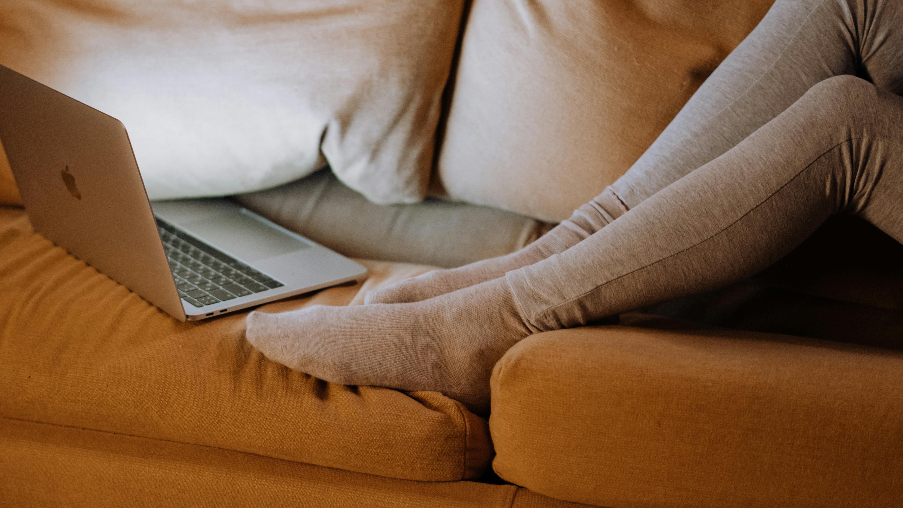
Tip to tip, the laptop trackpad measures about 12 centimetres.
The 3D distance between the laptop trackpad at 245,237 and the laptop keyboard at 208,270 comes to 9 centimetres.
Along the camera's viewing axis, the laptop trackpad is 112 centimetres out.
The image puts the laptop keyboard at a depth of 104 centimetres.
